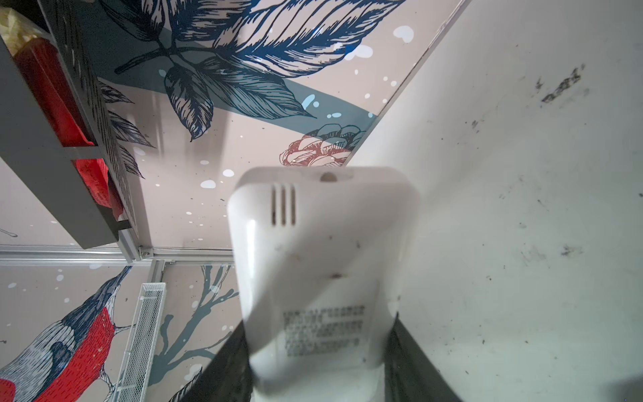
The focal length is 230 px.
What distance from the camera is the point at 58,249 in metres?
0.599

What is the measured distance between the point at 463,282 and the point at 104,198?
0.386 meters

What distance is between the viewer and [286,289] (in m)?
0.067

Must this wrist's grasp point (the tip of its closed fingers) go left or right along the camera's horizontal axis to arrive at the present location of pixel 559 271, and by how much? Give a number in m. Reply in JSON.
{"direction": "right", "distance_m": 0.171}

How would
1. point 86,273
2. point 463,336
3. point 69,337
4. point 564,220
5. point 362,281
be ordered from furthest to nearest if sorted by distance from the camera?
point 86,273
point 69,337
point 463,336
point 564,220
point 362,281

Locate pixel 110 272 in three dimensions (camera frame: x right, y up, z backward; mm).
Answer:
(-604, -201, -647)

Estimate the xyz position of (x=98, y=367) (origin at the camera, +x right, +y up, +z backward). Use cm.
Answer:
(-54.4, -39.0, -55.3)

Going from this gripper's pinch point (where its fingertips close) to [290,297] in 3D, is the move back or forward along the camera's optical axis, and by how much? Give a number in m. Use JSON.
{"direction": "back", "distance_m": 0.026}

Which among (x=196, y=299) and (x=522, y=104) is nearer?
(x=522, y=104)

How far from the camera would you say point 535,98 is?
18.4 cm

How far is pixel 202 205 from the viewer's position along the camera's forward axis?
567 mm

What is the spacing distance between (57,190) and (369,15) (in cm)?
38.1

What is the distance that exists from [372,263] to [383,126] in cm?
32.1

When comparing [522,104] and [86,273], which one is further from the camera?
[86,273]

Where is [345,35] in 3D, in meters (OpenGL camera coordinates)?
(0.033, 0.202, -0.299)

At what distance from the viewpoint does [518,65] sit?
0.197m

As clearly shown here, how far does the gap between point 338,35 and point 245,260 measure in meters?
0.323

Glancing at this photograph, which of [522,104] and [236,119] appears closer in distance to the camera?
[522,104]

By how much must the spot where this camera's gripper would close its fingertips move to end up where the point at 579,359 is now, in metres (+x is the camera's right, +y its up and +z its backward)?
(0.171, -0.049, -0.053)

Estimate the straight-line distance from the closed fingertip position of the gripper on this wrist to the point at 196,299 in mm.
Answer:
765

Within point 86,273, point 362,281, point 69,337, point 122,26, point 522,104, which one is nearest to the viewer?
point 362,281

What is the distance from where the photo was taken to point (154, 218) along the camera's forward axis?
58.6 centimetres

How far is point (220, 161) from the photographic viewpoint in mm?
460

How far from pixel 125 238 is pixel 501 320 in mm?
716

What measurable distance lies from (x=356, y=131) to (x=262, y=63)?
0.195 m

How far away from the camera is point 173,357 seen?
24.47 inches

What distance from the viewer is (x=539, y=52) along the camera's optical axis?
18.5 cm
